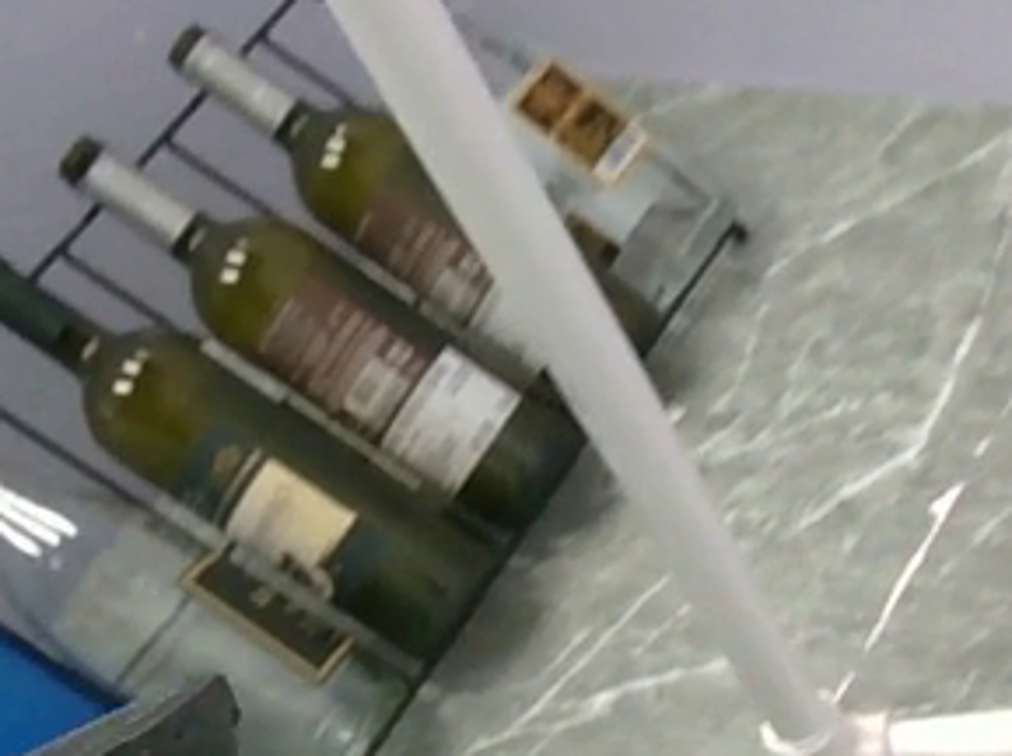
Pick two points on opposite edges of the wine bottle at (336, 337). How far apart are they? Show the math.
True size ~ 29.4 cm
Edge pixels: (67, 151), (551, 485)
Size in the image = sqrt((551 - 67)**2 + (485 - 151)**2) = 588 px
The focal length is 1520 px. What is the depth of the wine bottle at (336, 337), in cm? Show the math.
Depth = focal length * true size / size in the image = 1520 * 29.4 / 588 = 76.0 cm
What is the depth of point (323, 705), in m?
0.710
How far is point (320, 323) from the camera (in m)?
0.752
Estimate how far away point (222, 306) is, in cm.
76.0
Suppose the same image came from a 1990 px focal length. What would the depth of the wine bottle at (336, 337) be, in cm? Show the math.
Depth = focal length * true size / size in the image = 1990 * 29.4 / 588 = 99.5 cm
